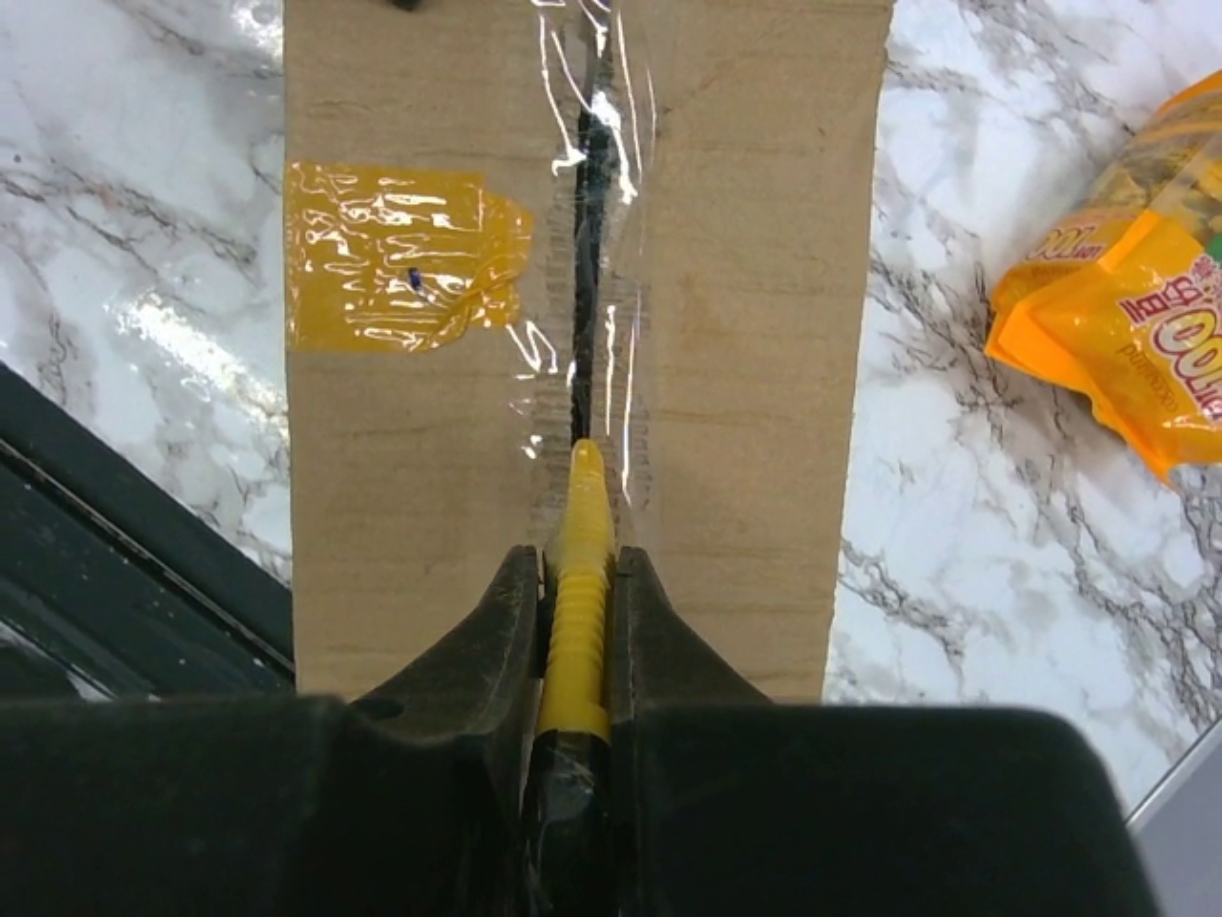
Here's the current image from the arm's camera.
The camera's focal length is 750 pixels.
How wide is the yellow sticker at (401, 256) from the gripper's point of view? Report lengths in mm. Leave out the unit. 61
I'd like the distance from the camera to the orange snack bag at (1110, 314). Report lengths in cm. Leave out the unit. 33.6
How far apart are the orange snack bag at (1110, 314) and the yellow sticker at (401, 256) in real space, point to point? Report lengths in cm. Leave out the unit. 31.4
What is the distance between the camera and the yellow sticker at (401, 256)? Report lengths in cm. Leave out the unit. 19.4
